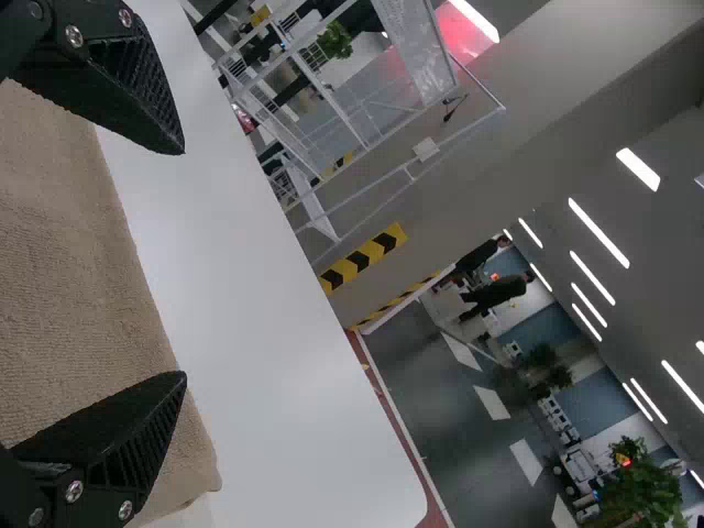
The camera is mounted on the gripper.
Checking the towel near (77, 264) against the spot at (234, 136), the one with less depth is the towel near (77, 264).
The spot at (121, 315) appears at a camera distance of 10.9 inches.
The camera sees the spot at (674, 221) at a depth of 153.8 inches.
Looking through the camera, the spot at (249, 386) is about 14.7 inches away.
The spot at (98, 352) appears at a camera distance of 9.9 inches.
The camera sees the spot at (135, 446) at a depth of 4.4 inches.
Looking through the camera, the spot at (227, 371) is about 14.2 inches away.
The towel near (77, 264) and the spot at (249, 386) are 6.7 inches apart.
